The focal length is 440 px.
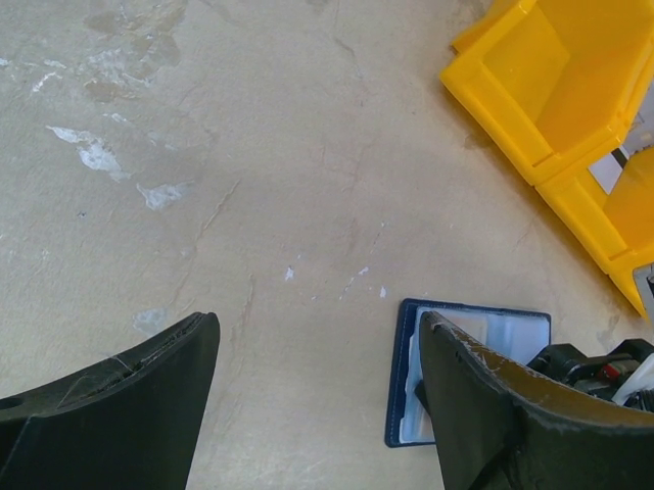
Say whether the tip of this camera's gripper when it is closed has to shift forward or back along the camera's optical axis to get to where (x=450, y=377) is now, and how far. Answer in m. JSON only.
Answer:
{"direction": "back", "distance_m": 0.039}

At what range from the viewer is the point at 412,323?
0.312 meters

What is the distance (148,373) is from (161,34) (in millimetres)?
223

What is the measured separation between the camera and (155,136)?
0.247 metres

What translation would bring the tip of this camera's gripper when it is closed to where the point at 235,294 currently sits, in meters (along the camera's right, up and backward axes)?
(-0.050, -0.003, -0.113)

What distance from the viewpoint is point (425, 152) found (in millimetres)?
333

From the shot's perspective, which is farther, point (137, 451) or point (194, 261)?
point (194, 261)

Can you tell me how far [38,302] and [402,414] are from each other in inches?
9.07

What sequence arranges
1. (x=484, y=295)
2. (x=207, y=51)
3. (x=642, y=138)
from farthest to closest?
(x=642, y=138) > (x=484, y=295) > (x=207, y=51)

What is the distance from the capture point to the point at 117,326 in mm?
232

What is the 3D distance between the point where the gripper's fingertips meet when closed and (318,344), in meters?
0.140

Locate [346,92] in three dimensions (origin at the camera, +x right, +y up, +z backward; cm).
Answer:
(1.4, 10.6, -30.4)

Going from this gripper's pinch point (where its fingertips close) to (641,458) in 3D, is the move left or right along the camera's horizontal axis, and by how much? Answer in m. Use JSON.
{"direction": "right", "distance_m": 0.036}

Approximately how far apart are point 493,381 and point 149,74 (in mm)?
242

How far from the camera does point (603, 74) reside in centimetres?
35.7

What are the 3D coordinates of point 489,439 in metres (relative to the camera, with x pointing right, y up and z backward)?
(0.031, -0.036, -0.081)

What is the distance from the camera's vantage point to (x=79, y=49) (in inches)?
9.16

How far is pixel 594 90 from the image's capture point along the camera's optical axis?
1.152 feet

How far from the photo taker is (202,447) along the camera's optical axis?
24.8cm

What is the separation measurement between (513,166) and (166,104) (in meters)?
0.282

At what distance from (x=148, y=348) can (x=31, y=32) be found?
206 millimetres

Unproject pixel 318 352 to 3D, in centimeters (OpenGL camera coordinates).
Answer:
(-0.5, -6.9, -28.3)

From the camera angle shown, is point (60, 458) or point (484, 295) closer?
point (60, 458)

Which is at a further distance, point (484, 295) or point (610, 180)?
point (610, 180)

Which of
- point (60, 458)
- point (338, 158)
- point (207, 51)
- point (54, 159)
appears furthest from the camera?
point (338, 158)

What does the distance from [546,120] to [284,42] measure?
0.237 m

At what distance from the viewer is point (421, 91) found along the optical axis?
1.097 feet
